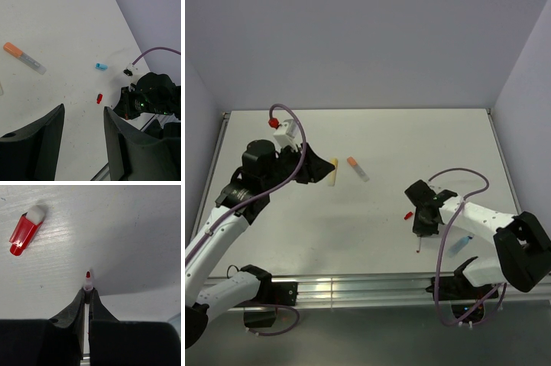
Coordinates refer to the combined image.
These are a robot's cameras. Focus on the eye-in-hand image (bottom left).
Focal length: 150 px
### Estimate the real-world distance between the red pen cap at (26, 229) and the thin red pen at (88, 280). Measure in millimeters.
66mm.

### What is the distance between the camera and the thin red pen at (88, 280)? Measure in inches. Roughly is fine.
5in.

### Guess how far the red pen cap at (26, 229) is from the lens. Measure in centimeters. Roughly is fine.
10cm.

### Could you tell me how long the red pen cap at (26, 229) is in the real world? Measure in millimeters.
41mm.

